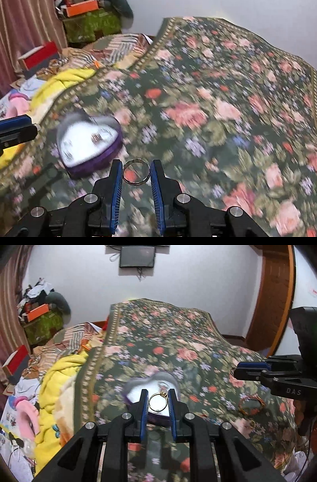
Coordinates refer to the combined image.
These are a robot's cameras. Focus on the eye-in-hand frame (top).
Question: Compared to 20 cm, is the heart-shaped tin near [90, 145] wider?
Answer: No

